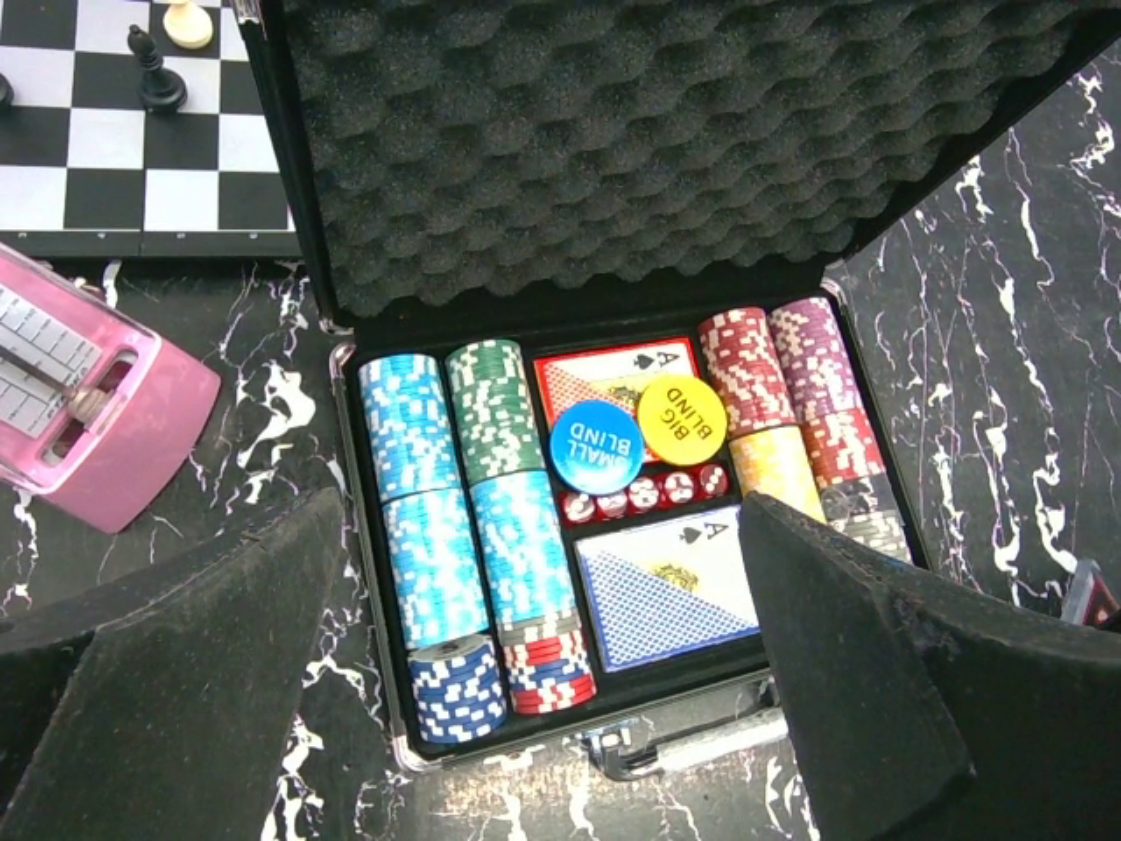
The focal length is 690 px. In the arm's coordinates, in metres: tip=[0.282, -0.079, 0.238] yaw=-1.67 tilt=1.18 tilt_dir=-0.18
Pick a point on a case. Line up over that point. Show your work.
Case: pixel (557, 176)
Going straight down, the gripper lands at: (460, 575)
Offset right in the image ≈ 0.022 m
Offset up in the image ≈ 0.147 m
Image right, in the arm's axes = (cos(yaw), sin(yaw)) = (cos(-1.67), sin(-1.67)) = (-0.099, -0.995)
Image up, in the arm's axes = (-sin(yaw), cos(yaw)) = (0.995, -0.099)
Move = offset right * image right + offset up * image up = 0.022 * (-0.099, -0.995) + 0.147 * (0.995, -0.099) = (0.144, -0.036) m
Target = tip + move = (0.282, -0.079) + (0.144, -0.036) = (0.426, -0.115) m
Distance to move = sqrt(0.144^2 + (-0.036)^2) = 0.148 m
Lined up to begin with (within 0.02 m)? 0.148 >= 0.02, so no
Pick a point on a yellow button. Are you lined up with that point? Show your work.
Yellow button: pixel (683, 419)
Going straight down, the gripper lands at: (460, 575)
Offset right in the image ≈ 0.116 m
Offset up in the image ≈ 0.086 m
Image right, in the arm's axes = (cos(yaw), sin(yaw)) = (cos(-1.67), sin(-1.67)) = (-0.099, -0.995)
Image up, in the arm's axes = (-sin(yaw), cos(yaw)) = (0.995, -0.099)
Move = offset right * image right + offset up * image up = 0.116 * (-0.099, -0.995) + 0.086 * (0.995, -0.099) = (0.074, -0.124) m
Target = tip + move = (0.282, -0.079) + (0.074, -0.124) = (0.356, -0.203) m
Distance to move = sqrt(0.074^2 + (-0.124)^2) = 0.144 m
Lined up (within 0.02 m)? 0.144 >= 0.02, so no
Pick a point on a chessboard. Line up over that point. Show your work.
Chessboard: pixel (102, 176)
Going straight down, the gripper lands at: (460, 575)
Offset right in the image ≈ -0.194 m
Offset up in the image ≈ 0.198 m
Image right, in the arm's axes = (cos(yaw), sin(yaw)) = (cos(-1.67), sin(-1.67)) = (-0.099, -0.995)
Image up, in the arm's axes = (-sin(yaw), cos(yaw)) = (0.995, -0.099)
Move = offset right * image right + offset up * image up = -0.194 * (-0.099, -0.995) + 0.198 * (0.995, -0.099) = (0.216, 0.173) m
Target = tip + move = (0.282, -0.079) + (0.216, 0.173) = (0.498, 0.094) m
Distance to move = sqrt(0.216^2 + 0.173^2) = 0.277 m
Lined up to begin with (within 0.02 m)? 0.277 >= 0.02, so no
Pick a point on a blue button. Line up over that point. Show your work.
Blue button: pixel (598, 447)
Going straight down, the gripper lands at: (460, 575)
Offset right in the image ≈ 0.069 m
Offset up in the image ≈ 0.067 m
Image right, in the arm's axes = (cos(yaw), sin(yaw)) = (cos(-1.67), sin(-1.67)) = (-0.099, -0.995)
Image up, in the arm's axes = (-sin(yaw), cos(yaw)) = (0.995, -0.099)
Move = offset right * image right + offset up * image up = 0.069 * (-0.099, -0.995) + 0.067 * (0.995, -0.099) = (0.060, -0.075) m
Target = tip + move = (0.282, -0.079) + (0.060, -0.075) = (0.342, -0.154) m
Distance to move = sqrt(0.060^2 + (-0.075)^2) = 0.096 m
Lined up to begin with (within 0.02 m)? 0.096 >= 0.02, so no
